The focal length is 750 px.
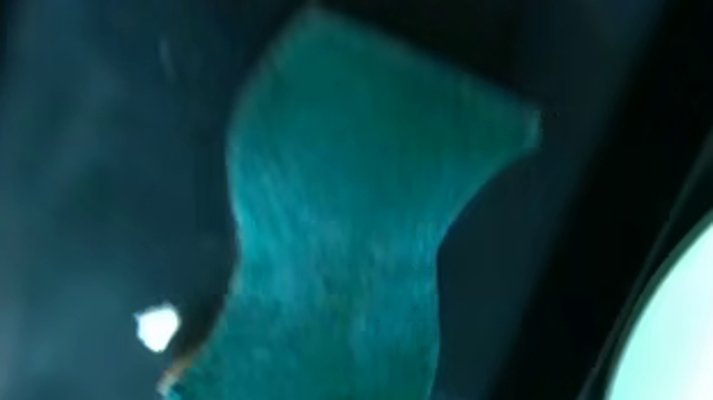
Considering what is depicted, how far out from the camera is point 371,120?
0.191m

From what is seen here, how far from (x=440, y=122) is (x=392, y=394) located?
76mm

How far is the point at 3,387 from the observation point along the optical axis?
226 millimetres

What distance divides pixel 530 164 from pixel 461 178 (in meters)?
0.038

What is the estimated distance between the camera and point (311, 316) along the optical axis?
0.201 meters

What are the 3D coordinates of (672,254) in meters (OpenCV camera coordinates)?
(0.089, 0.016, 0.217)

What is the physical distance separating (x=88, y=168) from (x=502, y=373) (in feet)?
0.467

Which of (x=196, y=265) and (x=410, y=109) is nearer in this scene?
(x=410, y=109)

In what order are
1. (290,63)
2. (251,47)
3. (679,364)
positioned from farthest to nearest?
1. (679,364)
2. (251,47)
3. (290,63)

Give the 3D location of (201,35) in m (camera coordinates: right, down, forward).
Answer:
(-0.044, -0.046, 0.213)

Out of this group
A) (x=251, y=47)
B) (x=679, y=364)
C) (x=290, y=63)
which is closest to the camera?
(x=290, y=63)

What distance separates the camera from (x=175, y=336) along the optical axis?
0.229 metres

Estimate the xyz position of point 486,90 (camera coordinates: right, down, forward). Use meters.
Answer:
(0.032, -0.027, 0.194)

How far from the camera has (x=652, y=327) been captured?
22.5 centimetres

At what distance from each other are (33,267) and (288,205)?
3.41 inches

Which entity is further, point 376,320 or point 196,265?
point 196,265

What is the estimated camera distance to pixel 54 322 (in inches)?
8.83

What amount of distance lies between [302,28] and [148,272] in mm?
90

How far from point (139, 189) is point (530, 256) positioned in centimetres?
12.0

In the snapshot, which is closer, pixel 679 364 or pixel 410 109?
pixel 410 109

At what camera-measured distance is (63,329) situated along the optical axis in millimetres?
225

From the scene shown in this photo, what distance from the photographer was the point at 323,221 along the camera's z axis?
0.644 feet

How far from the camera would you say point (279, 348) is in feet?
0.664
